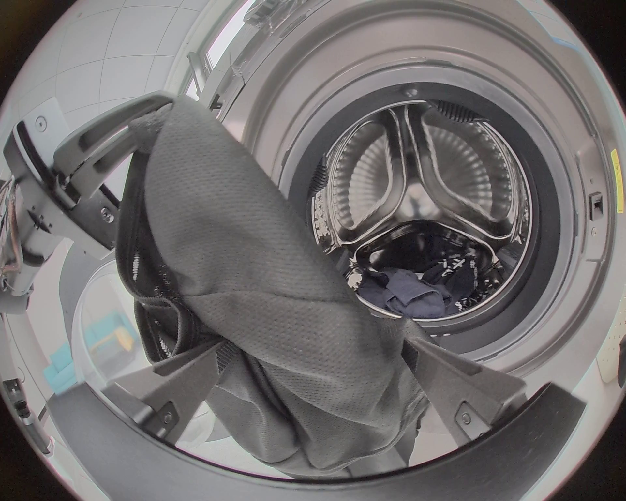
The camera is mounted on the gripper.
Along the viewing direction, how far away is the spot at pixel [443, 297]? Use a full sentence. The range from the camera to the spot at pixel [443, 297] is 11.2 inches.
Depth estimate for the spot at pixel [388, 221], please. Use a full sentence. The estimated depth of the spot at pixel [388, 221] from the camera is 16.0 inches.
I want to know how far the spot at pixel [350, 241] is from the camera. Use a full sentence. The camera's distance to the spot at pixel [350, 241] comes out to 19.9 inches.
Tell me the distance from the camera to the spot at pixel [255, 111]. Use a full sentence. In camera coordinates, the spot at pixel [255, 111] has a depth of 6.3 inches.
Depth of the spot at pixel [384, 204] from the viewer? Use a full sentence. In camera coordinates, the spot at pixel [384, 204] has a depth of 15.6 inches.
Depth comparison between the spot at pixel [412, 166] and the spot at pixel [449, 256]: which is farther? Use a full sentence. In terms of distance to the camera, between the spot at pixel [412, 166] and the spot at pixel [449, 256] the larger belongs to the spot at pixel [449, 256].
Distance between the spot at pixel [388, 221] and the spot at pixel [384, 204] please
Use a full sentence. The spot at pixel [388, 221] and the spot at pixel [384, 204] sit about 1.7 inches from each other.
